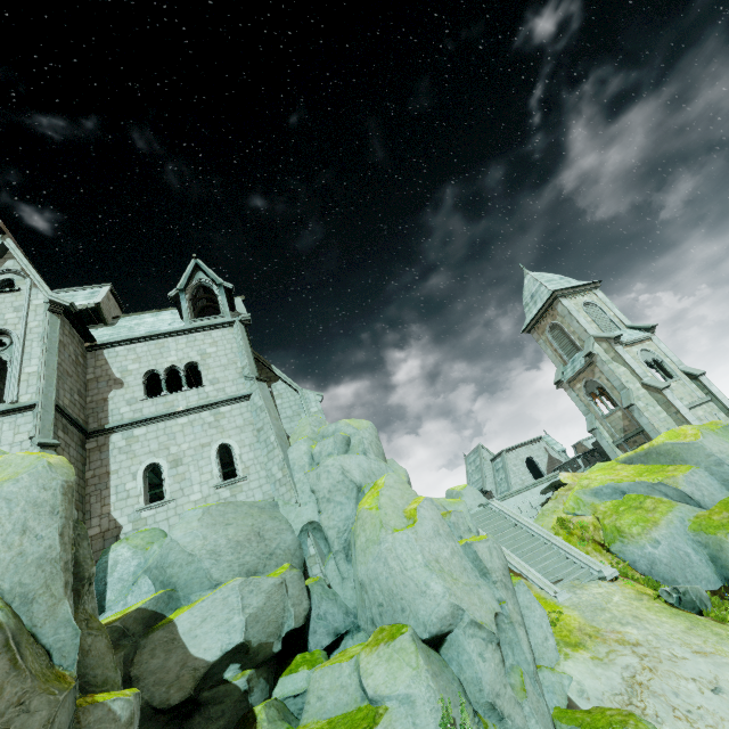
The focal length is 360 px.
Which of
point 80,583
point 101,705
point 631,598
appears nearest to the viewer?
point 101,705

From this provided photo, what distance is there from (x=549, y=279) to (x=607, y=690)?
31681 millimetres

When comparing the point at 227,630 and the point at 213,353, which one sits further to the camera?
the point at 213,353

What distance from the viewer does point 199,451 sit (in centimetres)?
1725

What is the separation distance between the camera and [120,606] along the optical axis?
1208cm

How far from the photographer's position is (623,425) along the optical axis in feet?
92.7

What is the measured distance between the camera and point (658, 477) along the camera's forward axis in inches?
739

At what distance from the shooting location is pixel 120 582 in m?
13.0

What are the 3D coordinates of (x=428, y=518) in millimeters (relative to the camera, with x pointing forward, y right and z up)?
(12086, 2134, -5118)

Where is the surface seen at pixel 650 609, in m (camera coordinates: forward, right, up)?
(13.34, 10.48, -8.98)

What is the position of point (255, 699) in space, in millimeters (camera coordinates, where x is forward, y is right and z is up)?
(10125, -3022, -9318)

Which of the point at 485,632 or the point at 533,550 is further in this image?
the point at 533,550

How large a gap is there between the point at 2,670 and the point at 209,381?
15.8m

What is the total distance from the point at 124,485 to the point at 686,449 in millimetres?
27829

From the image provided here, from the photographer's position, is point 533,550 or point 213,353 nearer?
point 533,550

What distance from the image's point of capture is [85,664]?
589 centimetres

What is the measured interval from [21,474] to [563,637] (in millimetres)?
16041

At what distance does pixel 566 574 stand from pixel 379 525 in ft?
34.1

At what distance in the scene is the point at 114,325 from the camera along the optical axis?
2419 centimetres

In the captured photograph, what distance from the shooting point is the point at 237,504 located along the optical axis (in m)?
14.5

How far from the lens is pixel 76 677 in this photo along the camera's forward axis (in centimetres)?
521

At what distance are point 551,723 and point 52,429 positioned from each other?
18.9m

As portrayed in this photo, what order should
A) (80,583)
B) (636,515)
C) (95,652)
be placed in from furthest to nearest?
1. (636,515)
2. (80,583)
3. (95,652)
